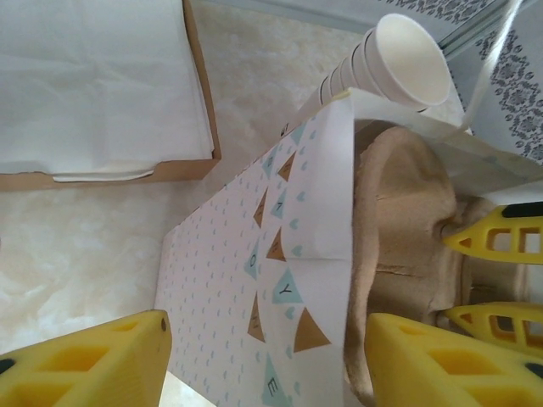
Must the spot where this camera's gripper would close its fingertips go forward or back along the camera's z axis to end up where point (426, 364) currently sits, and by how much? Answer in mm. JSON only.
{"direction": "back", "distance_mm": 31}

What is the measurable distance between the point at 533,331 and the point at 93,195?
33.1 cm

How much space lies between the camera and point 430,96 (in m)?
0.287

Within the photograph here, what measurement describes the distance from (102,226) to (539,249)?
1.042 feet

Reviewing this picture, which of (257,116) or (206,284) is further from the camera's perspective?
(257,116)

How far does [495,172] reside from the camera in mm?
166

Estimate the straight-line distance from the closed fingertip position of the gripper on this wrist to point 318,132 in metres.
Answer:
0.063

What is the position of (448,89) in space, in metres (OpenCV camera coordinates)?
(0.162, -0.103, 0.293)

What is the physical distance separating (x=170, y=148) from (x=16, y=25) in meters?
0.163

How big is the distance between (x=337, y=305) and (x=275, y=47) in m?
0.469

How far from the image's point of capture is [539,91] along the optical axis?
0.636 m

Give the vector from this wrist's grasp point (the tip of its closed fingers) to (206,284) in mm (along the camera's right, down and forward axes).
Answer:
(-34, 9, 91)

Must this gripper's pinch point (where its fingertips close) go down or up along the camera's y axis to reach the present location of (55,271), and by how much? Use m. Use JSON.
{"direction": "down", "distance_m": 0.022}

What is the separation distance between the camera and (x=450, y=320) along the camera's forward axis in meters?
0.160

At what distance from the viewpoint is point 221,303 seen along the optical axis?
0.160 meters

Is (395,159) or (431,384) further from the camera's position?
(395,159)

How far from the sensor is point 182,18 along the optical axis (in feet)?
1.186

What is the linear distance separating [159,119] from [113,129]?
4.3 centimetres

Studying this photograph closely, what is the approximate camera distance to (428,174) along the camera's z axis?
0.152m

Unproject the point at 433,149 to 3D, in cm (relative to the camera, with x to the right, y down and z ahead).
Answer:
(7.5, -2.5, 14.9)

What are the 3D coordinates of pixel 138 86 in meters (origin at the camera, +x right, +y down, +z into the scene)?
(-0.120, -0.113, 0.314)

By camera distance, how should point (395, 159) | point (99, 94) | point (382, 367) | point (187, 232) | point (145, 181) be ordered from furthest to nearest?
point (145, 181), point (99, 94), point (187, 232), point (395, 159), point (382, 367)

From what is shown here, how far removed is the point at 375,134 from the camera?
132 mm

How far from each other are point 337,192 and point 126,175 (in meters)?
0.251

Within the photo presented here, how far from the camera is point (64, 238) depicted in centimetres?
29.3

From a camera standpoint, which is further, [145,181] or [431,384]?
[145,181]

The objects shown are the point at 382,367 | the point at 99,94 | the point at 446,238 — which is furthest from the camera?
the point at 99,94
